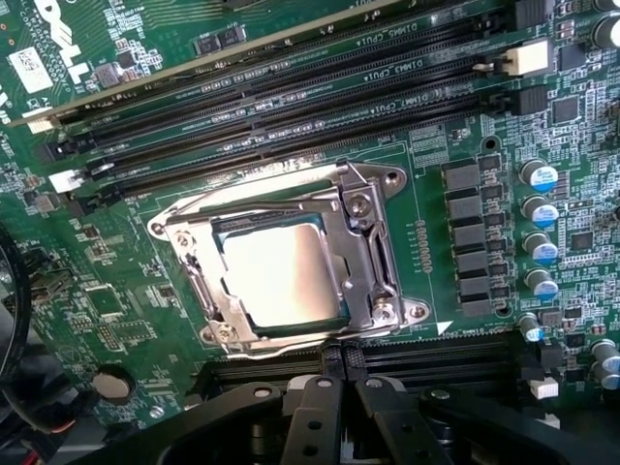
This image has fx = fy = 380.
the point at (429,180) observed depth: 13.1 centimeters.
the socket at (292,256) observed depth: 14.4 centimeters.
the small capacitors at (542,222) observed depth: 12.2 centimeters.
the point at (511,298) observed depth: 14.6 centimeters.
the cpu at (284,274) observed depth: 14.8 centimeters.
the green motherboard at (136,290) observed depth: 17.4 centimeters.
